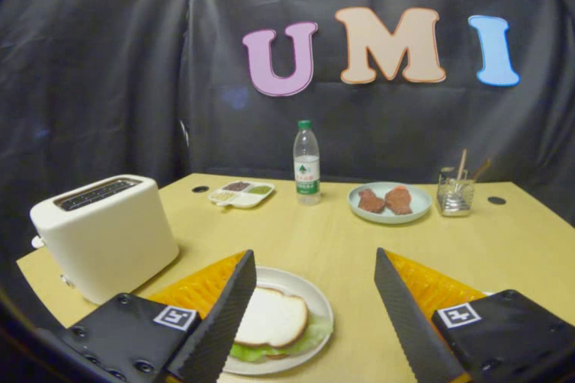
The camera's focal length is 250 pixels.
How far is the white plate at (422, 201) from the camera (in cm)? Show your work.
True size: about 21.5 cm
Edges: (349, 202), (432, 202)
Size in pixels = 432 - 349 = 83 px
Distance from the camera = focal length * true size / size in pixels = 250 * 21.5 / 83 = 64.8 cm
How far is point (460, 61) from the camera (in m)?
0.75
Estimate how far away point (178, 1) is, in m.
0.84
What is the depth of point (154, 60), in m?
0.83
